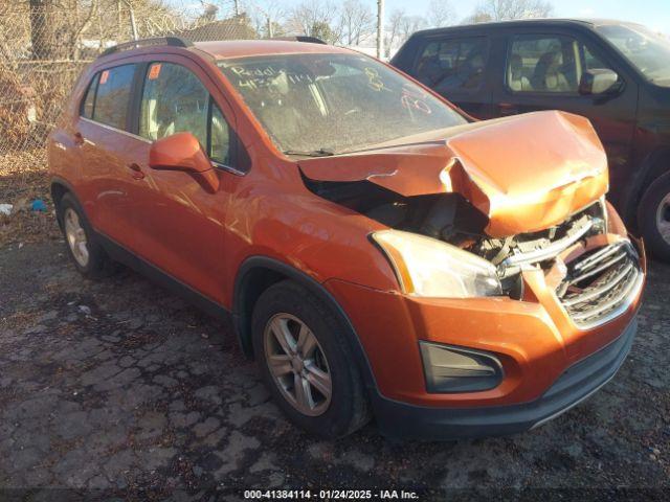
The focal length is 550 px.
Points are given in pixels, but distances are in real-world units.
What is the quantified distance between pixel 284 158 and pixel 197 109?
811 millimetres

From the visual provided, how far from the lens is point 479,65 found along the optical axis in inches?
207

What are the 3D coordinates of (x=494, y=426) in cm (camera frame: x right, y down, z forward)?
(59, 65, 202)

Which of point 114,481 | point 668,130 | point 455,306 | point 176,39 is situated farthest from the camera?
point 668,130

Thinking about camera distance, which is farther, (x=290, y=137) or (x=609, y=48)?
(x=609, y=48)

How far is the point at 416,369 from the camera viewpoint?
6.59 feet

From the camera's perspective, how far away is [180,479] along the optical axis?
7.66ft

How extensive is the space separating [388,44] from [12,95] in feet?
40.9

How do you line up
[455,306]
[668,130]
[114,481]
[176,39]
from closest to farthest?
[455,306] → [114,481] → [176,39] → [668,130]

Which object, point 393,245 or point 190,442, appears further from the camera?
point 190,442

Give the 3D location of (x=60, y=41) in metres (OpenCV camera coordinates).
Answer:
(-4.91, -3.75, 9.76)

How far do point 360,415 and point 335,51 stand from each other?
2.37 meters

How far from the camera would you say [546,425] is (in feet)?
8.41

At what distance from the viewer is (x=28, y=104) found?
8.78 meters

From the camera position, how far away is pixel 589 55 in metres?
4.55

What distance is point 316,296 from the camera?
2260 mm

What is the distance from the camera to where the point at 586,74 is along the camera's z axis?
4312 millimetres

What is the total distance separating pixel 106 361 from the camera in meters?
3.30

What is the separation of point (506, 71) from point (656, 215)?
73.1 inches

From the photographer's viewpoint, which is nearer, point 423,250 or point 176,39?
point 423,250

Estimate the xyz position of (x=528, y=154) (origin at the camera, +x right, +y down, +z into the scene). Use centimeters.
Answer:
(82, -41, 233)

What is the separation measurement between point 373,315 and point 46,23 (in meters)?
9.96

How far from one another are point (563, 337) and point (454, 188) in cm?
68
